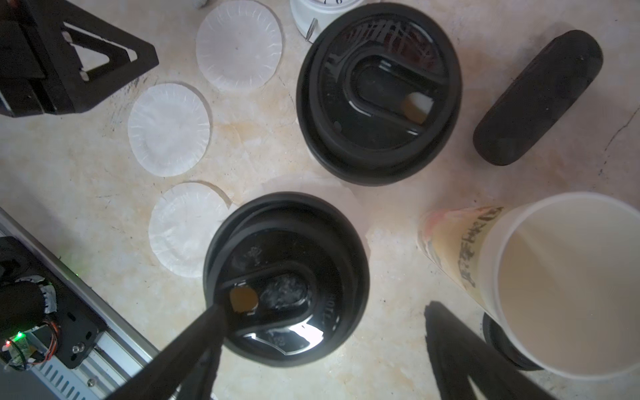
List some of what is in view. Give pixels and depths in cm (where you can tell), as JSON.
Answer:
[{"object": "black lid", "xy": [287, 277], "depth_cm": 11.1}, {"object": "uncovered cup", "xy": [567, 284]}]

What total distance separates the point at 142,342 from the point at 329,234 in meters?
0.368

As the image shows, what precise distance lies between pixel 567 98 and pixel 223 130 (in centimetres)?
41.4

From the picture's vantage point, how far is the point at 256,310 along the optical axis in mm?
111

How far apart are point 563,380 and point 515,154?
0.263m

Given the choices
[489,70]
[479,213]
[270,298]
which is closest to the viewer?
[270,298]

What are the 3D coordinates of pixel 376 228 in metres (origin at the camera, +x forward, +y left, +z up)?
(0.291, -0.071, -0.039)

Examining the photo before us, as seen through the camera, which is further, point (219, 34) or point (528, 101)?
point (219, 34)

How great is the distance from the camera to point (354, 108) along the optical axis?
0.113 metres

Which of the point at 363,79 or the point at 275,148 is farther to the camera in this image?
the point at 275,148

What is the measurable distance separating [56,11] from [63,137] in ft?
0.948

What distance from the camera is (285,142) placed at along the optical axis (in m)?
0.302

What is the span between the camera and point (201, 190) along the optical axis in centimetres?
30.7

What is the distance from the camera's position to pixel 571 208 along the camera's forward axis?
0.409 ft

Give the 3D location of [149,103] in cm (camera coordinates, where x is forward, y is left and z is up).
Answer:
(31.2, 24.0, 12.0)

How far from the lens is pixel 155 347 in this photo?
1.032ft

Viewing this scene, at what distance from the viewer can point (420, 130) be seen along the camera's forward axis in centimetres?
10.8

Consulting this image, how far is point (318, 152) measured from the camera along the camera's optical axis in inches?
4.84
